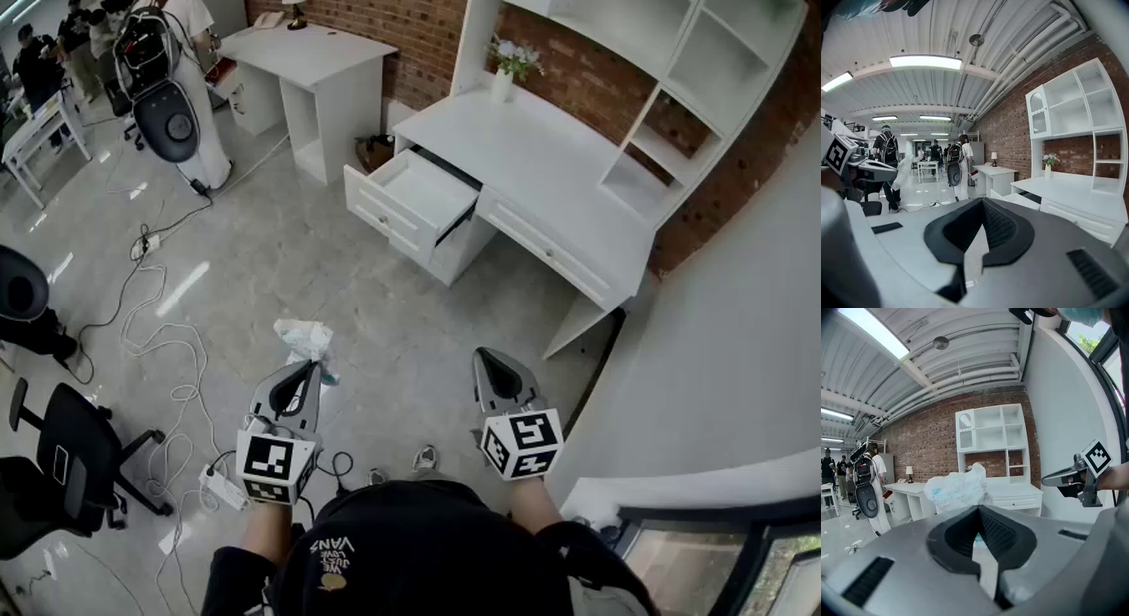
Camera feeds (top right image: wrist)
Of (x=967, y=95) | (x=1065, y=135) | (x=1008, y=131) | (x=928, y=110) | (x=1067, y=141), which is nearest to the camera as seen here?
(x=1065, y=135)

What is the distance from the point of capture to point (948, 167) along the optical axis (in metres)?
1.739

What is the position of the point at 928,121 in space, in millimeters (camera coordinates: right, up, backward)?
(-2388, 1643, -4344)

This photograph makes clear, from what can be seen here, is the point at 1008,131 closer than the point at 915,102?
Yes

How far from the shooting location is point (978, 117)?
10.819ft

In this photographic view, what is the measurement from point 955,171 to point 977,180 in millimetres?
886

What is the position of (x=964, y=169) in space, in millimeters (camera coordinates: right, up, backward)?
(-200, -306, -1806)

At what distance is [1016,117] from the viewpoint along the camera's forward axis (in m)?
1.697

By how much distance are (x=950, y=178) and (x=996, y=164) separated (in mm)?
1317

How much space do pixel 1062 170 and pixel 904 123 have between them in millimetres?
6069

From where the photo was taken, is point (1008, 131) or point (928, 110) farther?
point (928, 110)

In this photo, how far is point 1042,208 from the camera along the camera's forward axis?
556 millimetres

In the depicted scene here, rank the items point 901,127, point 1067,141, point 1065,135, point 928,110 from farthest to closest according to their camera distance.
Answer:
1. point 901,127
2. point 928,110
3. point 1067,141
4. point 1065,135

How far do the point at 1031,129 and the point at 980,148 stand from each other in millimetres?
2138

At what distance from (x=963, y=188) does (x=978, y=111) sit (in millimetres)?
2489

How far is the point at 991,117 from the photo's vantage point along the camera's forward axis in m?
2.694

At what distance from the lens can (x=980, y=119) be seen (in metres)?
3.591

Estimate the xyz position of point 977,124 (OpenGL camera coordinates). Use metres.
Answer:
(0.108, 1.297, -3.853)

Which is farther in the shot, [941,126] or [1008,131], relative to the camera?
[941,126]

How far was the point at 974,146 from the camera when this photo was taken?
9.897 feet

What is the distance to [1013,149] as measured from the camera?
72.24 inches

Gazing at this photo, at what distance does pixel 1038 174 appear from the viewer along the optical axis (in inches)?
42.96

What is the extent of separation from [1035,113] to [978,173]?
1.813 meters
